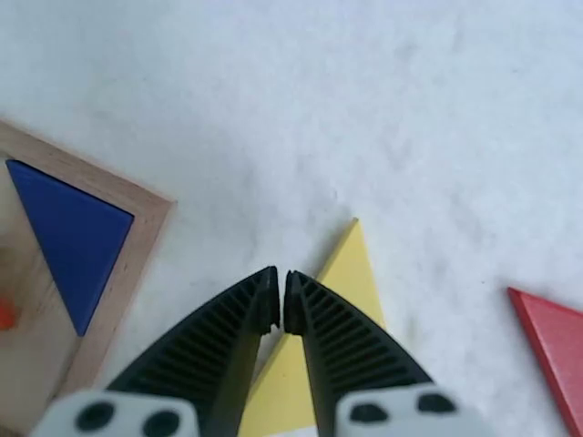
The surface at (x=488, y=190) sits 143 millimeters from the camera.
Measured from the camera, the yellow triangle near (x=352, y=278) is 146 millimeters away.
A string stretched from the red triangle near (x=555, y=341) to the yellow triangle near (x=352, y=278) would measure 73 millimeters.
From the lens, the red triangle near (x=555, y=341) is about 142 millimeters away.
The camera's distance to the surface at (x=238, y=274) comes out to 150 millimeters.
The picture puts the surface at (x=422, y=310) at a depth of 149 millimeters.
